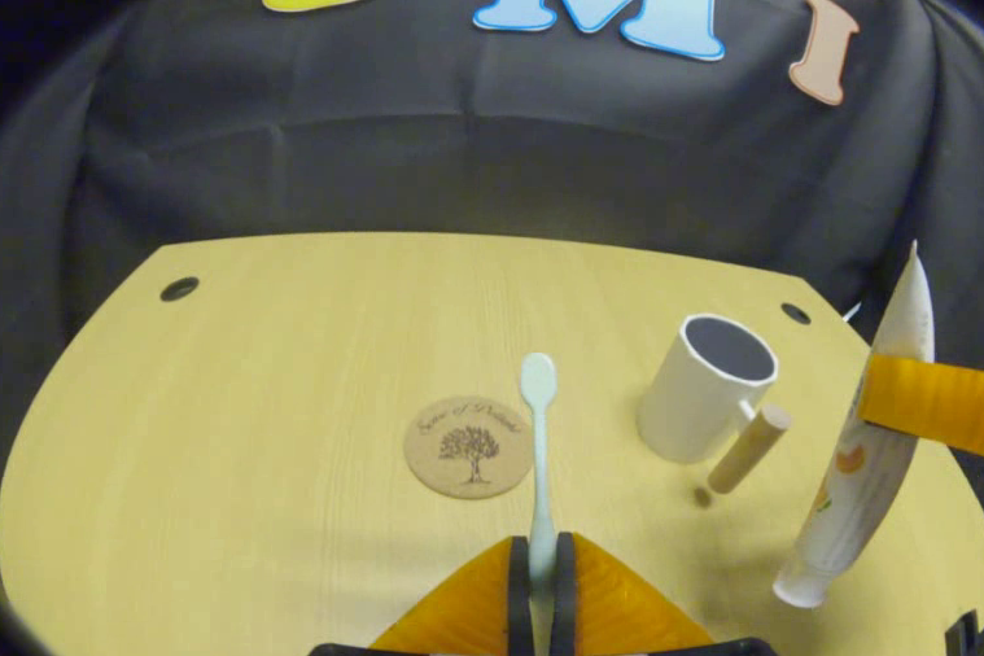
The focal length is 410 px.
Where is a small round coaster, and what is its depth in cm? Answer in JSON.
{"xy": [469, 442], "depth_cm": 30.0}
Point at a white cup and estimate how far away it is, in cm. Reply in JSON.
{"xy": [717, 374], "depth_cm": 26.3}
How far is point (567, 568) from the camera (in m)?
0.120
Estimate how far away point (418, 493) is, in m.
0.264
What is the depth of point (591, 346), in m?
0.432
